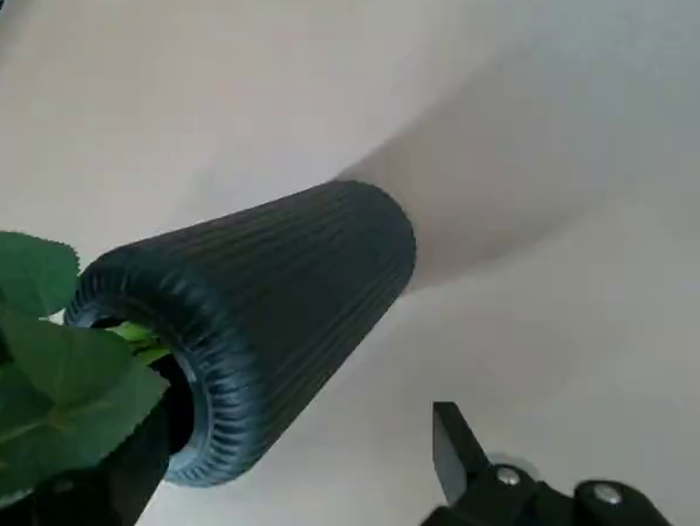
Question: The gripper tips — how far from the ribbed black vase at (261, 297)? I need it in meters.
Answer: about 0.041 m

